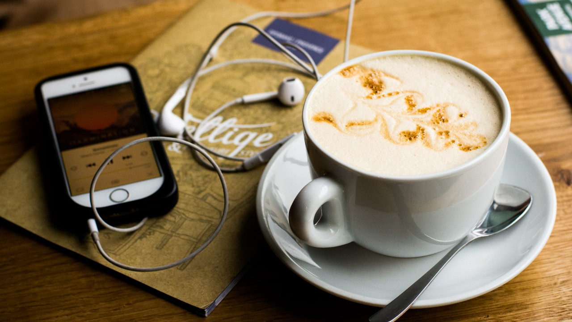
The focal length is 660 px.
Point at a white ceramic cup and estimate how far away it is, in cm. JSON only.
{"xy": [397, 197], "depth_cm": 31.1}
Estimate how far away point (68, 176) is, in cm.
40.6
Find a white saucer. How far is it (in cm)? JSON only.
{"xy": [401, 273], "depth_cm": 34.2}
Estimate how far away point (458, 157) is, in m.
0.32
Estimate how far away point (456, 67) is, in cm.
35.9
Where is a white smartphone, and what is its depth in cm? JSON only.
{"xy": [102, 132], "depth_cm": 43.2}
